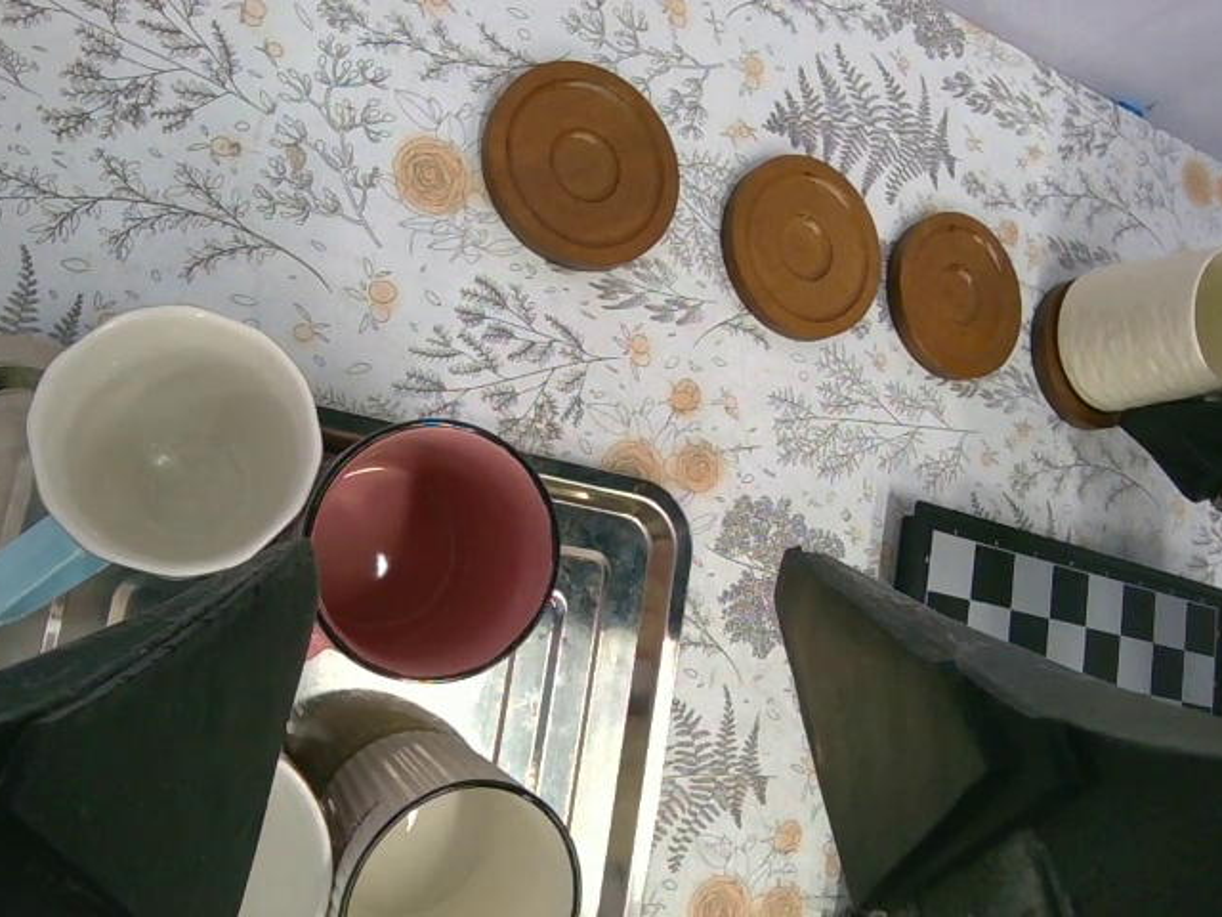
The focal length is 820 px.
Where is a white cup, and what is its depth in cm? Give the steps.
Pixel: (1171, 319)
Edges: (1157, 257), (1182, 399)
Apparent size = √((1182 - 1157)² + (399 - 257)²) = 144 px
True size ≈ 9.2 cm
Distance = focal length × true size / apparent size = 820 × 9.2 / 144 = 52.4 cm
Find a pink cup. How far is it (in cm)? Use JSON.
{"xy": [434, 535], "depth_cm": 38.4}
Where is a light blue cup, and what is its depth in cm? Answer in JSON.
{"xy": [176, 447], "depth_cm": 34.0}
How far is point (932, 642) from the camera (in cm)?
9.6
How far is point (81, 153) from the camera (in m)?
0.34
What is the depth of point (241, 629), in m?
0.11
